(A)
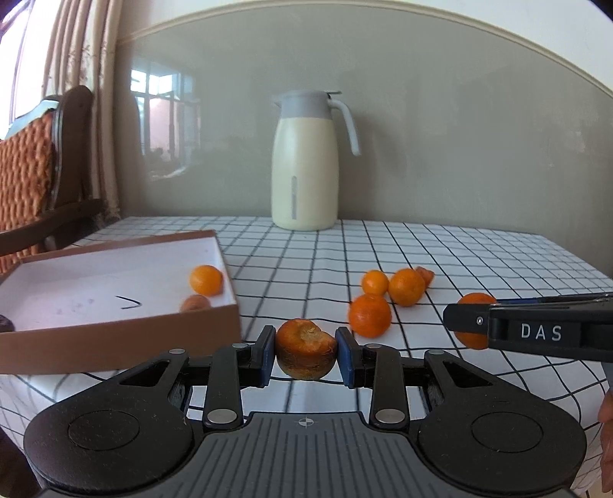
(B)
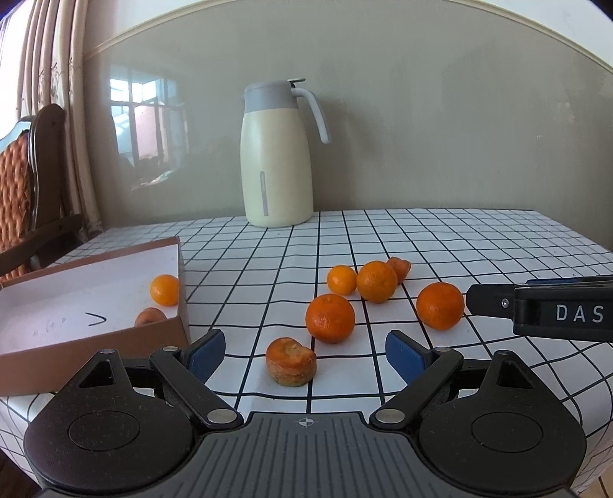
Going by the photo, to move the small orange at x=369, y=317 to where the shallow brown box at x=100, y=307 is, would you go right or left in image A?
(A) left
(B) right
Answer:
A
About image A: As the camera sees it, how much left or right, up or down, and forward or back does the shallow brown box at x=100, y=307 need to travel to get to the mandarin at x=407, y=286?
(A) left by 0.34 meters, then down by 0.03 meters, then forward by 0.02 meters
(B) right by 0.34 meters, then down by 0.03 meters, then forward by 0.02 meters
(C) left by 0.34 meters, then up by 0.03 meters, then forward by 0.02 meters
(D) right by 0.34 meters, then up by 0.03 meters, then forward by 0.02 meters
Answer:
D
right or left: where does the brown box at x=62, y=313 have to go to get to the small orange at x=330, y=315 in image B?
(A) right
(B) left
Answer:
A
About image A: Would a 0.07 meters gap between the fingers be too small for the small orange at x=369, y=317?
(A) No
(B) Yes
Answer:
A
